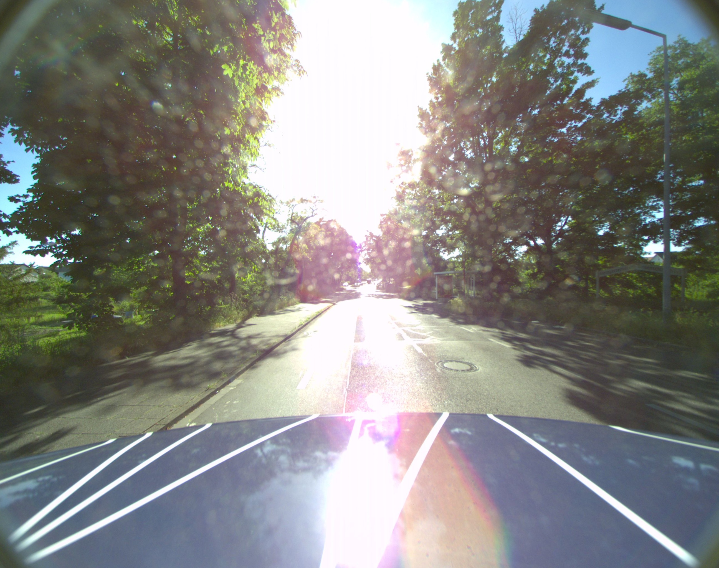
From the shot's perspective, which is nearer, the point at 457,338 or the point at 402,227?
the point at 457,338

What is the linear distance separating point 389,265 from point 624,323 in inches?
1771

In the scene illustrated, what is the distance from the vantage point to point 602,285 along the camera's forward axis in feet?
62.4

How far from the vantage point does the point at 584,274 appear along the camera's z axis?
65.4 ft

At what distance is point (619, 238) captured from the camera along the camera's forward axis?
12.3m

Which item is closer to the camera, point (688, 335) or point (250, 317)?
point (688, 335)

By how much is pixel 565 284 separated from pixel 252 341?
24258 mm

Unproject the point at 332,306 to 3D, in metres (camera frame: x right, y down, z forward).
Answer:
(-2.12, 1.50, 18.94)

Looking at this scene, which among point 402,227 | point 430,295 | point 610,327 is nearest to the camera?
point 610,327

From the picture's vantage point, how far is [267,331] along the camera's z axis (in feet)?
29.9

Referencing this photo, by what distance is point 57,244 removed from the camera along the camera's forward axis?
688 centimetres

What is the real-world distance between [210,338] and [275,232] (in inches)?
835

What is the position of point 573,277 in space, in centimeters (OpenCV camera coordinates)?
(1712, -72, 2034)

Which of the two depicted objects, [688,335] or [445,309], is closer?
[688,335]

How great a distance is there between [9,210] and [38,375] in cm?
336

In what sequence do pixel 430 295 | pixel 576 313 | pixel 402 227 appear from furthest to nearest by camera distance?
pixel 402 227, pixel 430 295, pixel 576 313

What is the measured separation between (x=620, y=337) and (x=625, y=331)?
325 mm

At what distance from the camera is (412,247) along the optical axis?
2593 centimetres

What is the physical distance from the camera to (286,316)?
517 inches

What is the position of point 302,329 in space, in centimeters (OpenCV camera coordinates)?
(-221, 160, 950)

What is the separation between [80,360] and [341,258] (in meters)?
39.0

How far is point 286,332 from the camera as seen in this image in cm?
872

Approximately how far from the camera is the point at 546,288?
67.2ft
